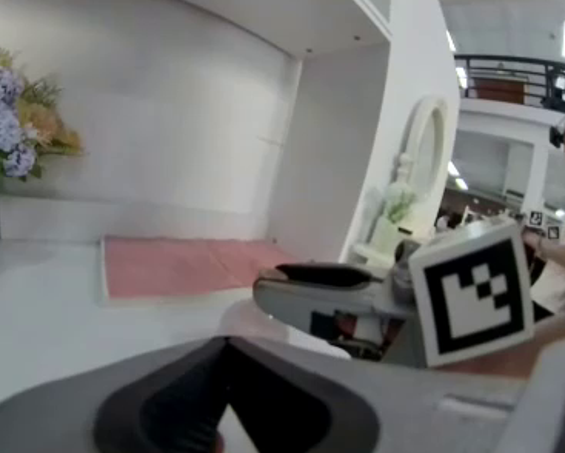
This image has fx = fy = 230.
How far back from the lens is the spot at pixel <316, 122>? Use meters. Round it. The spot at pixel <316, 122> sits about 0.51 meters away.
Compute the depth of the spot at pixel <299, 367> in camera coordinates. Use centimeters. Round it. That's 8 centimeters.
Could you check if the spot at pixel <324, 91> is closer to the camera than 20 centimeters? No.
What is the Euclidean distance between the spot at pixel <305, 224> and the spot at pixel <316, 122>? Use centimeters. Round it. Straight line: 23 centimeters.
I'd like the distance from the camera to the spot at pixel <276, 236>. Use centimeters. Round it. About 58 centimeters from the camera.
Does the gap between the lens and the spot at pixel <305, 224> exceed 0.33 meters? Yes.
